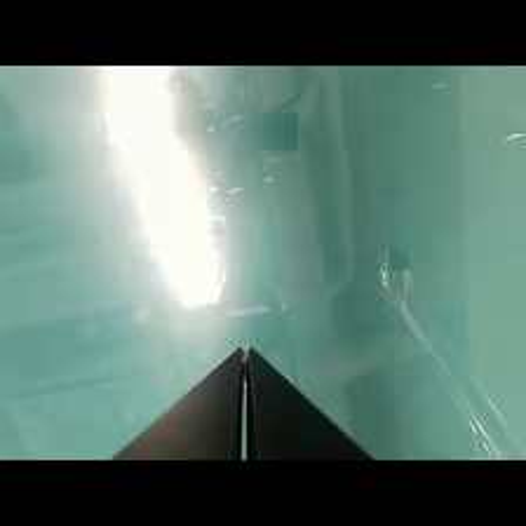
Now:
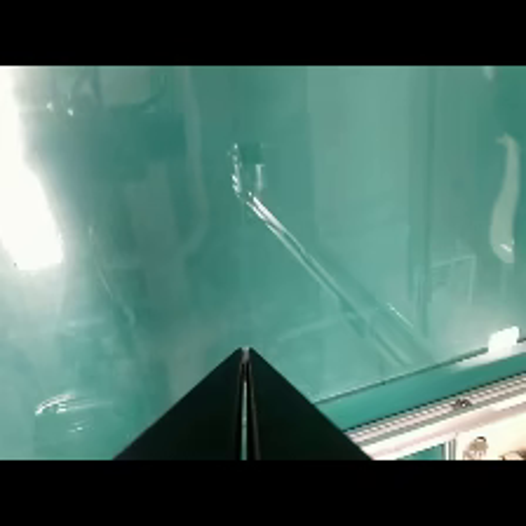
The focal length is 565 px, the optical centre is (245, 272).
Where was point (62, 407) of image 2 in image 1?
out of view
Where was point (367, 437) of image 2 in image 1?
out of view
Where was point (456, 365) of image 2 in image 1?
out of view
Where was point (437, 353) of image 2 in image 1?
out of view
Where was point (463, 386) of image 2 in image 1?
out of view
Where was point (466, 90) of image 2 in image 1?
out of view
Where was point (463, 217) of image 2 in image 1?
out of view
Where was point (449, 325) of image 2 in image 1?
out of view
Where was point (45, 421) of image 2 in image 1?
out of view
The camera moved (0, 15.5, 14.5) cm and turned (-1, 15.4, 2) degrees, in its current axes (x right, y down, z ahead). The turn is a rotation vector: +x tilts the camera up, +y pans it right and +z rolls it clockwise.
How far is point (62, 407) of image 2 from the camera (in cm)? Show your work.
Match in image 1: out of view, so can't triangulate
Estimated depth ≈ 31.9 cm
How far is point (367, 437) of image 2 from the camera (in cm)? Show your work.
Match in image 1: out of view, so can't triangulate
Estimated depth ≈ 39.2 cm
